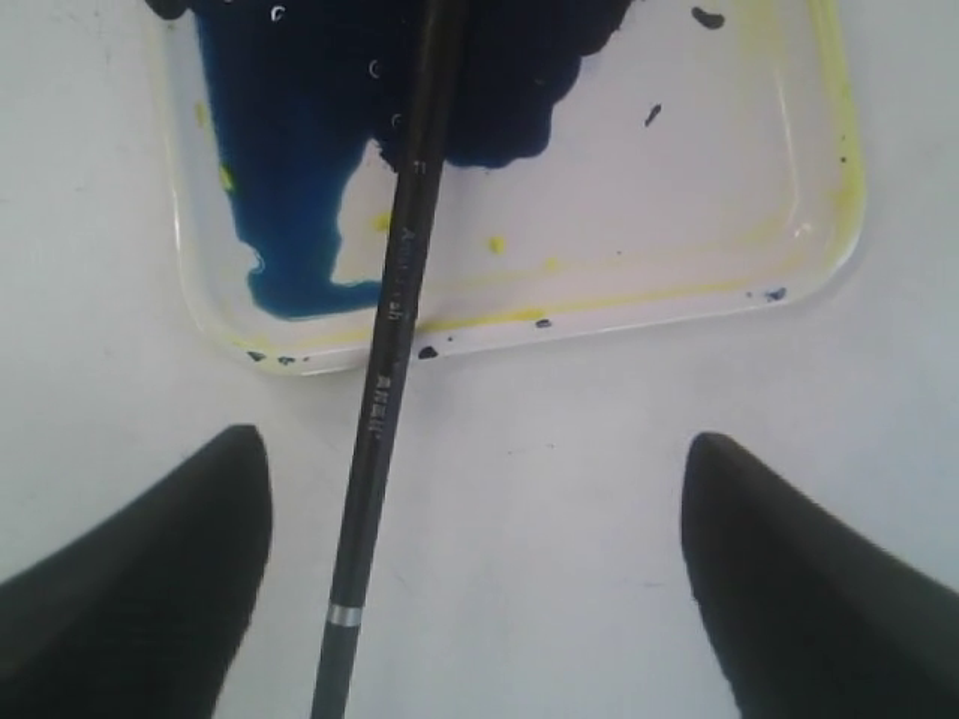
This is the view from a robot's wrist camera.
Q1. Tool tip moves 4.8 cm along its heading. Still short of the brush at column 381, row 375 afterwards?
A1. yep

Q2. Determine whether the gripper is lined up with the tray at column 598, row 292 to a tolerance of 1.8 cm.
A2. nope

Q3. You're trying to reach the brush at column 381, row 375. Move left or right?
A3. left

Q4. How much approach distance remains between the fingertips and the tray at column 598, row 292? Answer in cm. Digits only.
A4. 11.5

